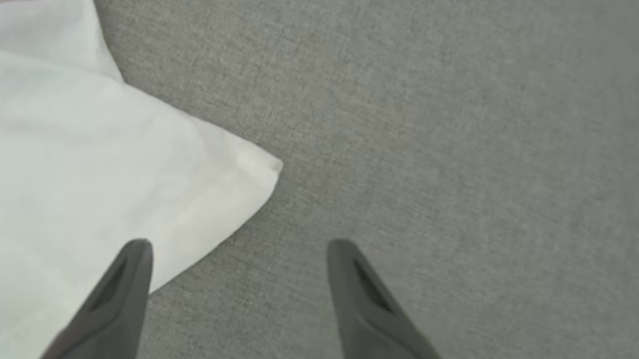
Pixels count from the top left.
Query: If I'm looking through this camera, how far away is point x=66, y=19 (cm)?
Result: 14.7 cm from the camera.
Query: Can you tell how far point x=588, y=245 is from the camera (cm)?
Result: The depth is 21.2 cm.
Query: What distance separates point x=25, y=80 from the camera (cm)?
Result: The camera is 13.5 cm from point x=25, y=80.
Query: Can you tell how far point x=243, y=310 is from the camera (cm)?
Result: That's 15.5 cm.
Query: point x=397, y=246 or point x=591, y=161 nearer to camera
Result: Point x=397, y=246 is nearer.
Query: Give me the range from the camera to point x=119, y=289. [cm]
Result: Roughly 8.1 cm from the viewpoint.
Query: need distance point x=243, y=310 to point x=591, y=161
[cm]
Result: About 17.1 cm apart.
